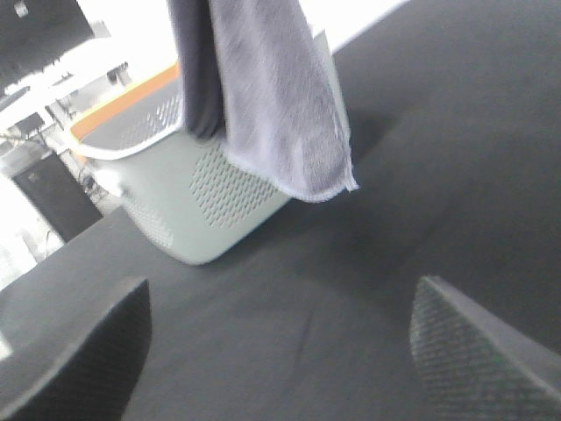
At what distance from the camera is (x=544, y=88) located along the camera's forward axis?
62.7cm

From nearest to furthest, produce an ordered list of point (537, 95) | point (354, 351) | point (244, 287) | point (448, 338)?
point (448, 338) → point (354, 351) → point (244, 287) → point (537, 95)

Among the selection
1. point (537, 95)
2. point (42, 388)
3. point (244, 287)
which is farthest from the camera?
point (537, 95)

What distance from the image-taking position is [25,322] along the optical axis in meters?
0.615

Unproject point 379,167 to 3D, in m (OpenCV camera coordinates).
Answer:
(0.138, -0.038, 0.609)

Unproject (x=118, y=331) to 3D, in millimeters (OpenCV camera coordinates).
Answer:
(-35, 29, 96)

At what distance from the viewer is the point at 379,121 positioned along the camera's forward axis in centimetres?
72.1

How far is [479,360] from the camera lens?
86 millimetres

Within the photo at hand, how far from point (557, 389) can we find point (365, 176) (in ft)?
1.781

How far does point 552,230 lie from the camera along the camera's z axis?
425 millimetres

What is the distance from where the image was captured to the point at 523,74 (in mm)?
674

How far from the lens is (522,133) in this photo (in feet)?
1.841

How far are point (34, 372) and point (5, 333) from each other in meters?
0.653

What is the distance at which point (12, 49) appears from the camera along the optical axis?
5.553 ft

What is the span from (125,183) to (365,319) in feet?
0.992

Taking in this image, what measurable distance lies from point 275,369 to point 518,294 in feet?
0.734

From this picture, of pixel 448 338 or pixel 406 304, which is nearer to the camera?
pixel 448 338

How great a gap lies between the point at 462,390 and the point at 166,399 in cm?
38.9

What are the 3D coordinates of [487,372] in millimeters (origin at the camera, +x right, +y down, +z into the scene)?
(39, 33, 84)

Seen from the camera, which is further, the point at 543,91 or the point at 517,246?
the point at 543,91

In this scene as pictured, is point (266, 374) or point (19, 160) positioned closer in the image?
point (266, 374)

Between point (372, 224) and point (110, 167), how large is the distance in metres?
0.307

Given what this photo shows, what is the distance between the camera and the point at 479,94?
2.205ft
